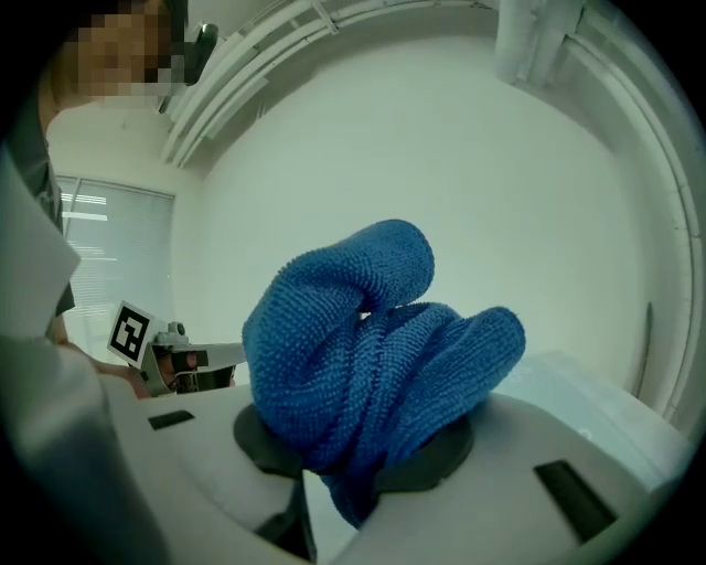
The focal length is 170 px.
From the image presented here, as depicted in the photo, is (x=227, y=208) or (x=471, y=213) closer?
(x=471, y=213)

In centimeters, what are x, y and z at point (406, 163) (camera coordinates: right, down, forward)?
(20.4, -46.1, 55.9)

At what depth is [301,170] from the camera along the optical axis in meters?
0.758

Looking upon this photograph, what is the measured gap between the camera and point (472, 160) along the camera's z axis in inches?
18.08

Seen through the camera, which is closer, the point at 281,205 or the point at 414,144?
the point at 414,144

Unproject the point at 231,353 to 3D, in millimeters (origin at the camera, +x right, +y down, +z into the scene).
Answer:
(-148, 87, 165)

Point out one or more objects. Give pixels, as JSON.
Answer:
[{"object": "blue cloth", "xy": [363, 354]}]

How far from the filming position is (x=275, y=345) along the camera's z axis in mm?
50

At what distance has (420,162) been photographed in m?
0.537

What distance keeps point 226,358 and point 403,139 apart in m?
0.860

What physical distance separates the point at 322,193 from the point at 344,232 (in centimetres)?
23.0

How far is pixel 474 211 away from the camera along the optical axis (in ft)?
1.568

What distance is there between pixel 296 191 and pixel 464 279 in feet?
2.805

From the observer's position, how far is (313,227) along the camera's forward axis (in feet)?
2.418

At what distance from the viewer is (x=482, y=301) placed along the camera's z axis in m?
0.482

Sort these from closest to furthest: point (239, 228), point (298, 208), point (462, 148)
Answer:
1. point (462, 148)
2. point (298, 208)
3. point (239, 228)

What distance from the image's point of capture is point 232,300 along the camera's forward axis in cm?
95.9

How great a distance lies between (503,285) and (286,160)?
1.197 meters
